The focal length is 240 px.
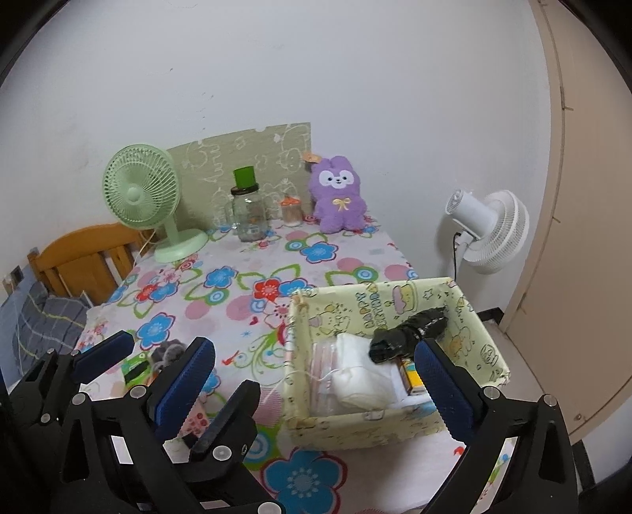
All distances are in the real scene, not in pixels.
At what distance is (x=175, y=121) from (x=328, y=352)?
0.729 meters

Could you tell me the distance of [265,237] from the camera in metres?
0.634

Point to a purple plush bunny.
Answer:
(340,196)

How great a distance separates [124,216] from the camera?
1.477 feet

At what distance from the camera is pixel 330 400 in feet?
0.759

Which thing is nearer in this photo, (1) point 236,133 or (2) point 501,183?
(1) point 236,133

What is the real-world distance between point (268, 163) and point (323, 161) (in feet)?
0.521

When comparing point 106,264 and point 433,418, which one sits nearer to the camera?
point 433,418

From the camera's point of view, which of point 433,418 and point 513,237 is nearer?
point 433,418

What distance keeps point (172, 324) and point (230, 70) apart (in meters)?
0.661

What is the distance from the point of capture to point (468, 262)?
669mm

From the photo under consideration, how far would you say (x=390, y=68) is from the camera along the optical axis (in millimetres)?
503

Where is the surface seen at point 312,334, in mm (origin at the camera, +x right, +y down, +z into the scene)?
(-2, 80, 302)

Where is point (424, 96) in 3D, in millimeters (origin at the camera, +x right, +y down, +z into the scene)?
(342, -539, 551)

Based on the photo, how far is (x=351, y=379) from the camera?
0.727ft

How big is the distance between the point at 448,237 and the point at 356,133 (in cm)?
53.1

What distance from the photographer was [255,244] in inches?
23.63

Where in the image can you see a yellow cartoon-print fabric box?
(304, 356)

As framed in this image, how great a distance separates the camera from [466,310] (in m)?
0.224
